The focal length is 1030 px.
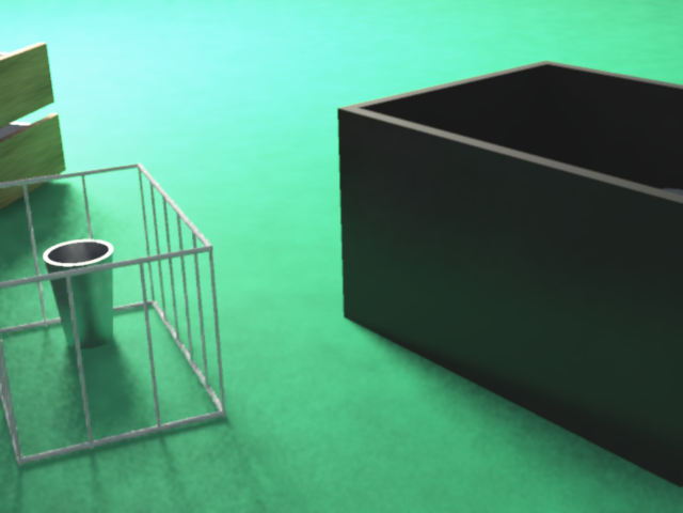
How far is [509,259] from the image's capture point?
85.4 cm

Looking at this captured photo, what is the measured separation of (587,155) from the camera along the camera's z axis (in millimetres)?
1127

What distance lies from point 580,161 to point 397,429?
42.8cm

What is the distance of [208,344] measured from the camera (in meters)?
1.016

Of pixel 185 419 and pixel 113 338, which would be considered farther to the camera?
pixel 113 338

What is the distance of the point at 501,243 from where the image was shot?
85.7 centimetres

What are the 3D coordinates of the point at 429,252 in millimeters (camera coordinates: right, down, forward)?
(79, -3, 932)

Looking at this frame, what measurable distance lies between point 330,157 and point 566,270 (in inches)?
32.35

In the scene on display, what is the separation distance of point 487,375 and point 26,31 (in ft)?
7.120

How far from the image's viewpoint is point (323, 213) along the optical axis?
1359 millimetres

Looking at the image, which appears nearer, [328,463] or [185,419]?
[328,463]

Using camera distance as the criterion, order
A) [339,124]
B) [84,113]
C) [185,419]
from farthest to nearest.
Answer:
[84,113] → [339,124] → [185,419]

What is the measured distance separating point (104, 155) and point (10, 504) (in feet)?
3.060

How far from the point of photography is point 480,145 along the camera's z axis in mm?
850

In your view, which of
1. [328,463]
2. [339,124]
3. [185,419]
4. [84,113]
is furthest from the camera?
[84,113]

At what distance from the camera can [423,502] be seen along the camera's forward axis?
2.518ft

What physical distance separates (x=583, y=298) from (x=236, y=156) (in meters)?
0.901

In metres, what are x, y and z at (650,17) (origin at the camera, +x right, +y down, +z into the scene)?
(0.794, -0.613, 2.656)

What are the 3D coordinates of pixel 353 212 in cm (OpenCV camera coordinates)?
(1.2, -4.3, 100.5)

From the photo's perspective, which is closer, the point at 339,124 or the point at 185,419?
the point at 185,419

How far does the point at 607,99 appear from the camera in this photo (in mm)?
1087

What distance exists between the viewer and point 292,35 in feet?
8.402

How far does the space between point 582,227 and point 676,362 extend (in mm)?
121
